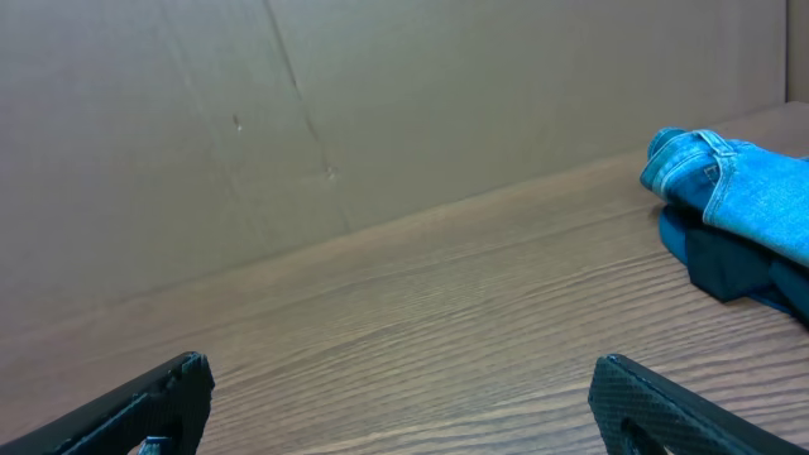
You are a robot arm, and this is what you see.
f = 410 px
> distance camera the denim at (717, 176)
(A) 676mm (B) 327mm (C) 159mm
B
> In this wrist-cam shot, is the denim at (717, 176) on the left or the right side of the fingers?
(A) right (B) left
A
